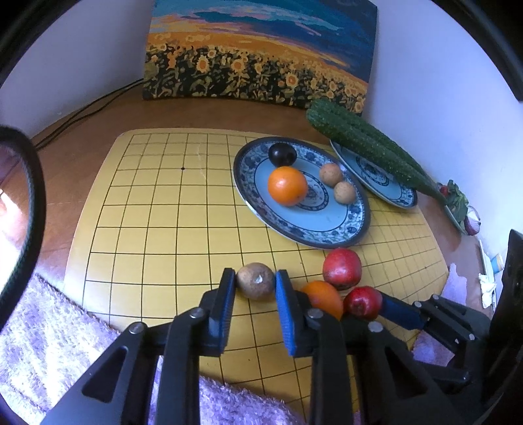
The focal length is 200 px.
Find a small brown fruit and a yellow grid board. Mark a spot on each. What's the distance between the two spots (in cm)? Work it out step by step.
Small brown fruit: at (256, 284), depth ≈ 11.4 cm
Yellow grid board: at (147, 212), depth ≈ 14.5 cm
Offset across the image ≈ 9.7 cm
Depth offset = 14.5 - 11.4 = 3.1 cm
Distance = √(offset across the image² + depth offset²) = √(9.7² + 3.1²) = 10.2 cm
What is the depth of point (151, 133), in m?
0.205
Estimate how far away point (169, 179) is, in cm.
17.0
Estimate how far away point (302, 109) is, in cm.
36.2
